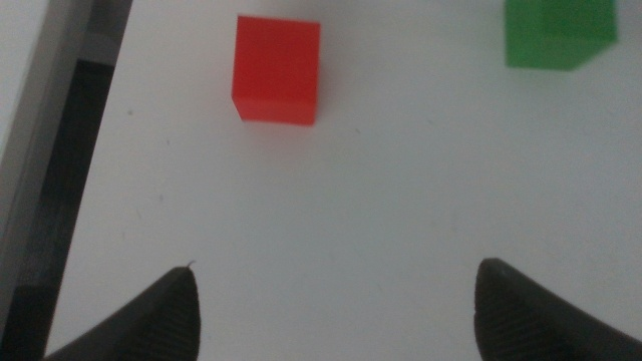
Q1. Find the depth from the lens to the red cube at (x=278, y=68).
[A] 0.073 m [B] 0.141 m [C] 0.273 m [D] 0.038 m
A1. C

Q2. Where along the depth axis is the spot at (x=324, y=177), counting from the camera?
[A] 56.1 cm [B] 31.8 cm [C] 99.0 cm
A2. B

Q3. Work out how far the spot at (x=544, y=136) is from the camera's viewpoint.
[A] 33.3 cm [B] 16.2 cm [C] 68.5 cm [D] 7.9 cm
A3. A

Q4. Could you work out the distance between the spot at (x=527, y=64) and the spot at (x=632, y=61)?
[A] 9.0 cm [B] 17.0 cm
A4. A

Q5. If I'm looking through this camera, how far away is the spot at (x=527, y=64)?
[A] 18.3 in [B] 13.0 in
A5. B

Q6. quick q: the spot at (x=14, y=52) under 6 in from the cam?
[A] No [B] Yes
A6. A

